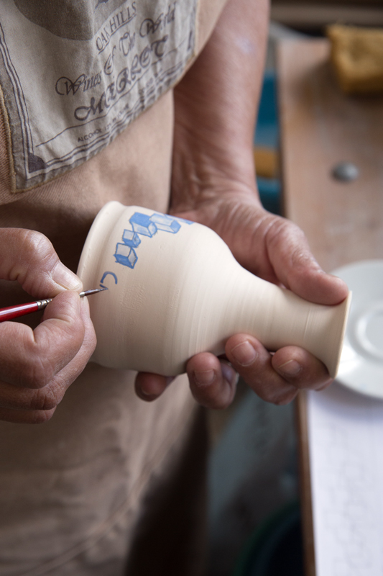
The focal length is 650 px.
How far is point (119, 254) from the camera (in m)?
0.402
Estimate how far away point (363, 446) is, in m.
0.517
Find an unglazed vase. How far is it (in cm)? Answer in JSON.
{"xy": [187, 297], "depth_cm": 40.1}
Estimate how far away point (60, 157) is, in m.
0.369
